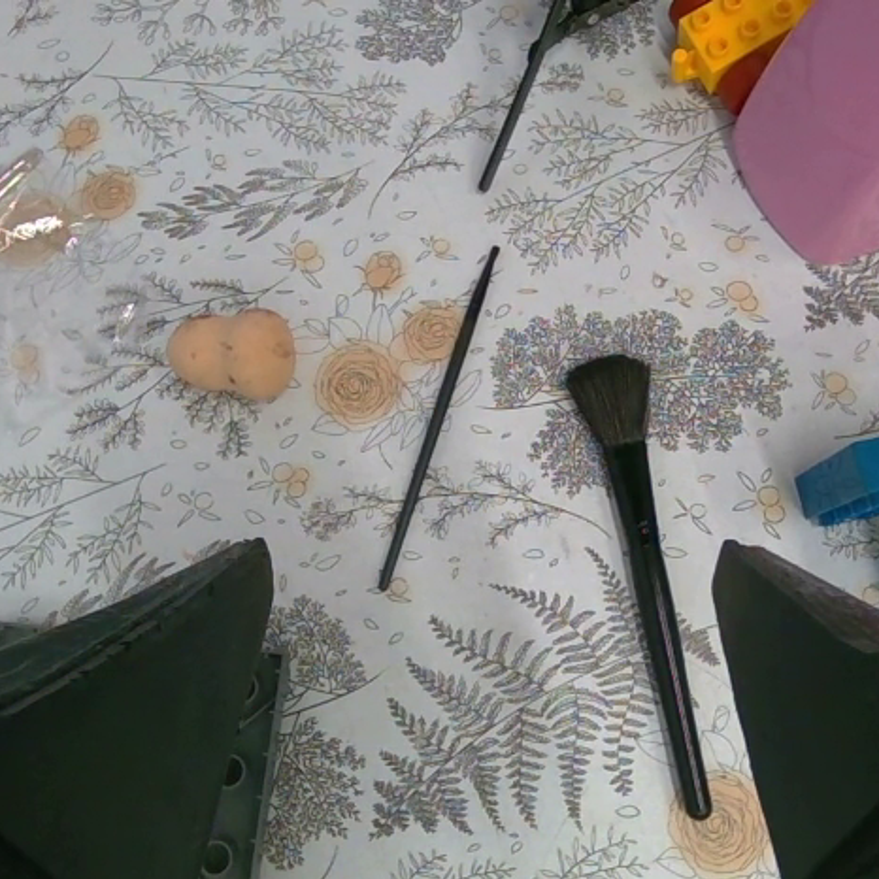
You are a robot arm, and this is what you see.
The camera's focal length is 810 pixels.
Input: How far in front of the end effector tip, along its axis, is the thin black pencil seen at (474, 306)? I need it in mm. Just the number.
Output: 210
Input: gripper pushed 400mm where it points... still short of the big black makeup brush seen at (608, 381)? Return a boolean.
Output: False
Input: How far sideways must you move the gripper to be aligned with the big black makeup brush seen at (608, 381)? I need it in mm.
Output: right by 49
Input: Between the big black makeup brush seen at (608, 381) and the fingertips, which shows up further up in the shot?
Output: The big black makeup brush seen at (608, 381)
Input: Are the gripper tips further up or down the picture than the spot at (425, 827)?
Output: Up
